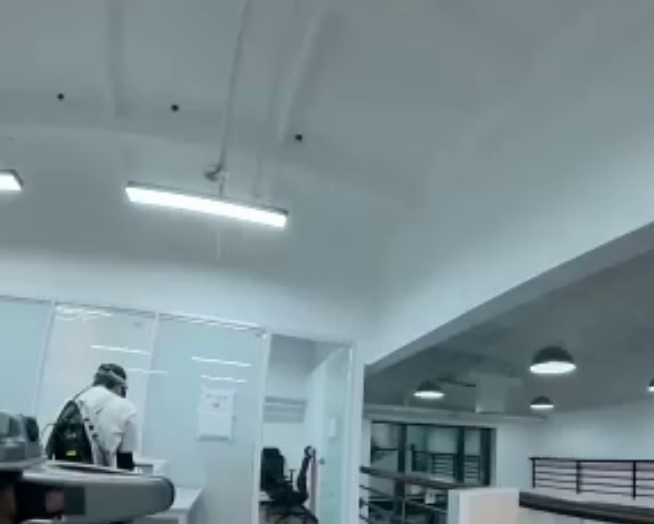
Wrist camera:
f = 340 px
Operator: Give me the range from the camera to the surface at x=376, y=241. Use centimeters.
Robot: 406.8 cm
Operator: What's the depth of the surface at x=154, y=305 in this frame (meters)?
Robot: 3.396 m
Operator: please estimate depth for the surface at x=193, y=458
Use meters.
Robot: 2.849 m
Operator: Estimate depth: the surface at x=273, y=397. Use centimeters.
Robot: 546.1 cm
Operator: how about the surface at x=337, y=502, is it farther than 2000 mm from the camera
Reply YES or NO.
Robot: YES
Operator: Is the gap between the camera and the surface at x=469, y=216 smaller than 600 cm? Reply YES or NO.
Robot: YES
